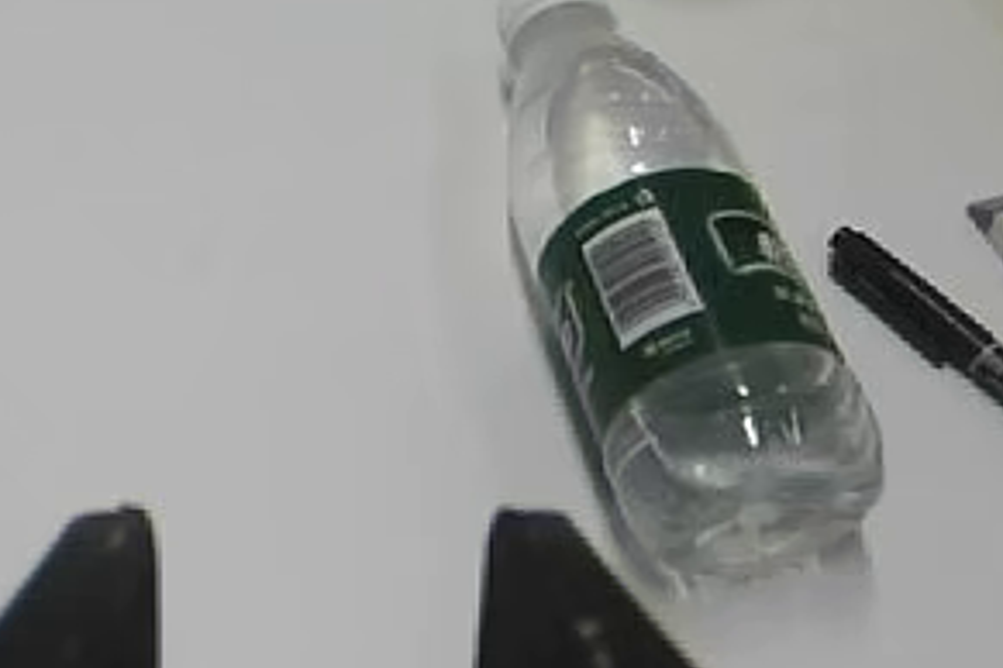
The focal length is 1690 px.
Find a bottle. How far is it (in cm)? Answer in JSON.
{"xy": [739, 442], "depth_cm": 34.5}
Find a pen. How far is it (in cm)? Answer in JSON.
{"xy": [915, 311], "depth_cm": 42.4}
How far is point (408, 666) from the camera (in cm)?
36.5
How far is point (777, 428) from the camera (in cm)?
34.4
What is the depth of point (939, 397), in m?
0.413
